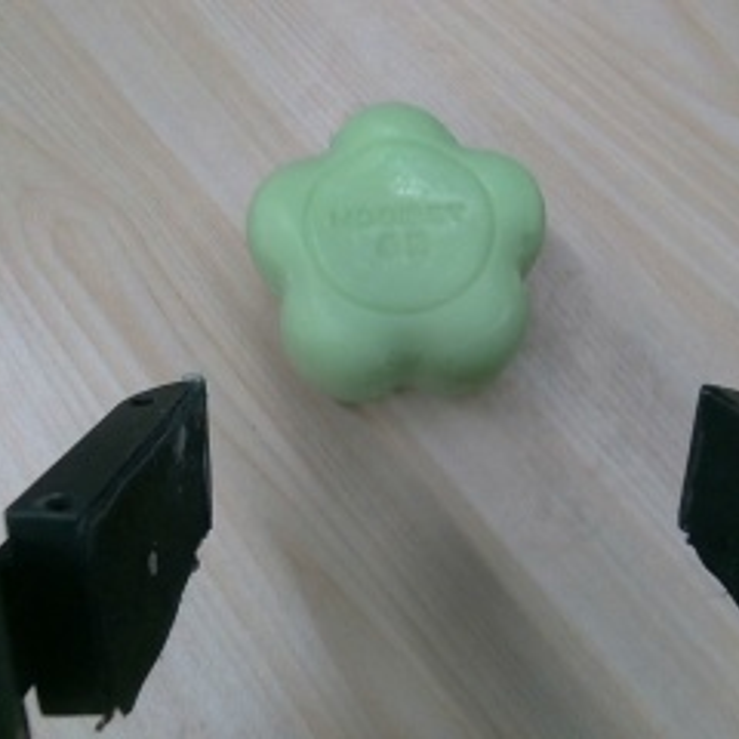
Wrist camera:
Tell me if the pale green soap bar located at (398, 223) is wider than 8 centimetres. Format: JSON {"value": false}
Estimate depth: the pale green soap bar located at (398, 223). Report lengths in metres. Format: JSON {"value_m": 0.136}
